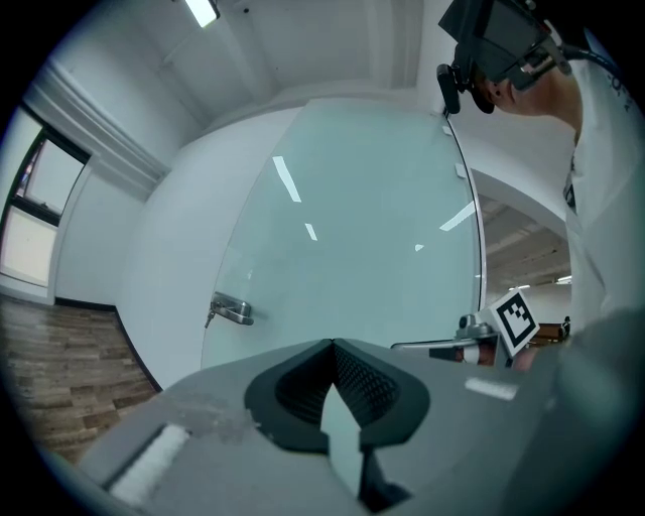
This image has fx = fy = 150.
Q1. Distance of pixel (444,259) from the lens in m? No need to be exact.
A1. 0.43 metres

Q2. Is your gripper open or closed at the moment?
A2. The gripper looks open, with a gap between its jaws.

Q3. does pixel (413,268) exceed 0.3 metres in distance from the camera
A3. yes

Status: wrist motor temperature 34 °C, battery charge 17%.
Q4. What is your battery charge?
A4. 17%

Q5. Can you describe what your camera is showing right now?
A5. A wide fisheye view past a gripper shows a frosted glass door with a metal handle in a white-walled room, with a person wearing a headset on the right.

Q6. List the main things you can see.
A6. Gripper, glass door, door handle, person with headset, black-and-white marker, window, wooden floor, ceiling light

